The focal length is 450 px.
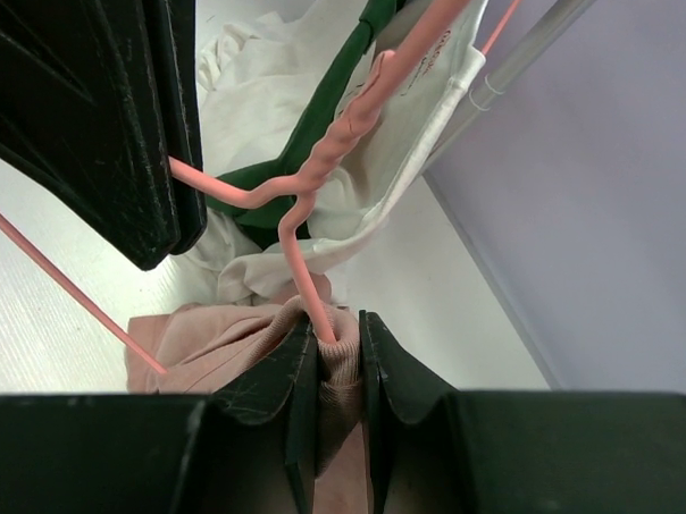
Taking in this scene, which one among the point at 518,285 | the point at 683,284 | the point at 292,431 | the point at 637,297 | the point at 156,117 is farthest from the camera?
the point at 518,285

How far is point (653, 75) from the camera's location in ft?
1.480

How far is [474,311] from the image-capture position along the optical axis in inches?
25.85

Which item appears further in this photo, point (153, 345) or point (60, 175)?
point (153, 345)

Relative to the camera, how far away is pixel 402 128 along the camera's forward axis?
37.6 centimetres

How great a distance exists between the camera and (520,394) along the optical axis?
0.111 feet

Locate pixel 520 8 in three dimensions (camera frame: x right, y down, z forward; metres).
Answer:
(0.208, -0.291, 0.520)

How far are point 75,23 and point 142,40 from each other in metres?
0.012

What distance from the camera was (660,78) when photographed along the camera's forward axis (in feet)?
1.471

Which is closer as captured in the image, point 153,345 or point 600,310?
point 153,345

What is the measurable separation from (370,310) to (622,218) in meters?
0.322

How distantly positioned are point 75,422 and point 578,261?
64.9 centimetres

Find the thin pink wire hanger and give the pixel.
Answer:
[334,146]

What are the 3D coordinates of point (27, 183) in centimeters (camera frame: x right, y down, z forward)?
(-32.7, -7.7, 45.7)

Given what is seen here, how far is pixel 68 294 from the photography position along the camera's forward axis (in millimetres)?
440

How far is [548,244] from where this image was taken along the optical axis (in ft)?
2.019

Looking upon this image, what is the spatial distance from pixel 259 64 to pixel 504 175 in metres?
0.359

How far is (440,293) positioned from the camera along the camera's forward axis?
64.0 centimetres
